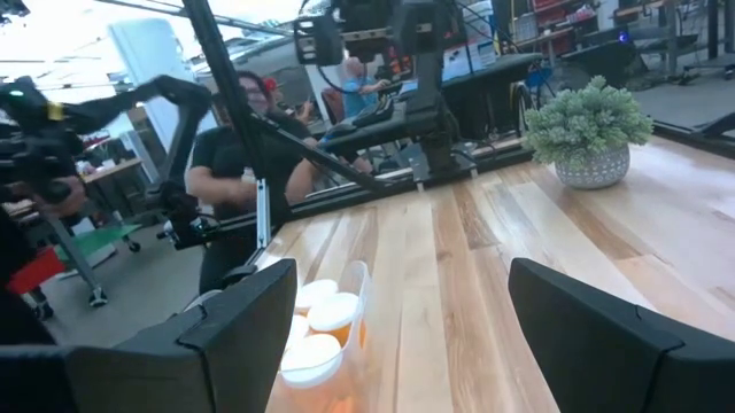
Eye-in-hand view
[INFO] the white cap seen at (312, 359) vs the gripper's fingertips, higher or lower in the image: lower
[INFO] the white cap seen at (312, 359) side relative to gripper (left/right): left
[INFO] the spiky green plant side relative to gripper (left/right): right
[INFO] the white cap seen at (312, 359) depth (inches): 10
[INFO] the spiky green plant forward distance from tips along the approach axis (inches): 14
